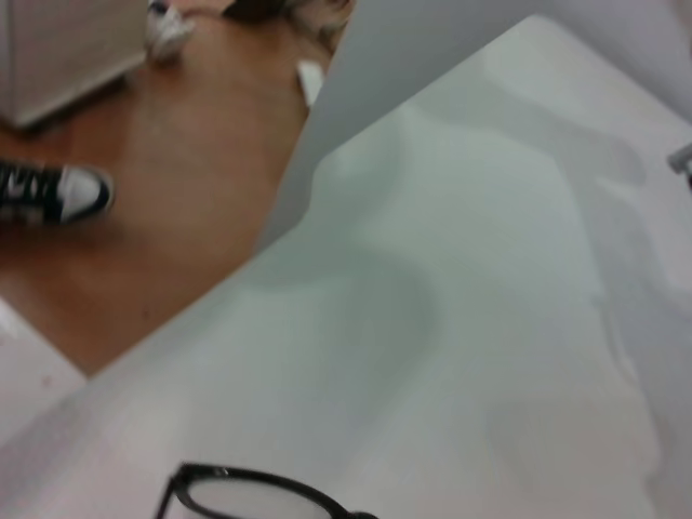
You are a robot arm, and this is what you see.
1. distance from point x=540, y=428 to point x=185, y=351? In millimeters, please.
~176 mm
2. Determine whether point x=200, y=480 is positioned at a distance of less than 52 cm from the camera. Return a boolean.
true
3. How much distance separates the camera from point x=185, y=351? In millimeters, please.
~275 mm
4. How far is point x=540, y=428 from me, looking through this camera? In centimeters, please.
~32.5 cm
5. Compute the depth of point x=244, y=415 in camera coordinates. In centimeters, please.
~27.0 cm
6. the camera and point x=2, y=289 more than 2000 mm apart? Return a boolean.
false
